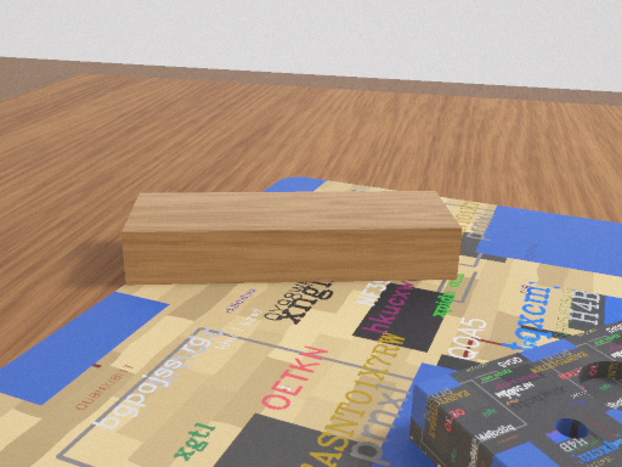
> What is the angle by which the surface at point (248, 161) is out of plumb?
~90°
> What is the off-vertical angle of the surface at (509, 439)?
~90°
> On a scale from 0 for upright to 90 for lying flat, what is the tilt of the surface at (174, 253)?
~0°
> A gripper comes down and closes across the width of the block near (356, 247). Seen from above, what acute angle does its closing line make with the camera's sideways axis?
~85°
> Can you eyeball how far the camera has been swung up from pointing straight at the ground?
~67°
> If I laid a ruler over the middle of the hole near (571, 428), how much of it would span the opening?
~1 cm
